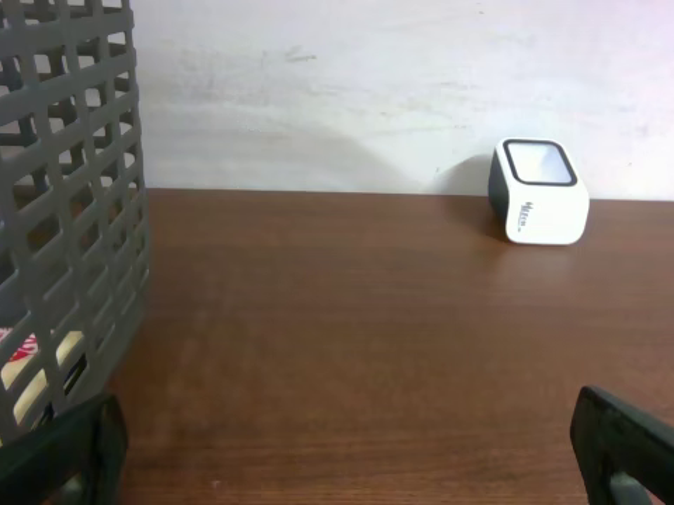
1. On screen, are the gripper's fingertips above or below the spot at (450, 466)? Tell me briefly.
The gripper's fingertips appear above the spot at (450, 466) in the frame.
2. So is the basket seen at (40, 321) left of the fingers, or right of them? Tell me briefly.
left
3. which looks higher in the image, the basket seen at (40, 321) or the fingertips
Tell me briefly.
In the image, the basket seen at (40, 321) appears higher than the fingertips.
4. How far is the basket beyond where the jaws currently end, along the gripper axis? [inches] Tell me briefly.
Approximately 4.0 inches.
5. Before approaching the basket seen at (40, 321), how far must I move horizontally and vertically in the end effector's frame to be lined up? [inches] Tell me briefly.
Move 5.6 inches left and 1.8 inches down.
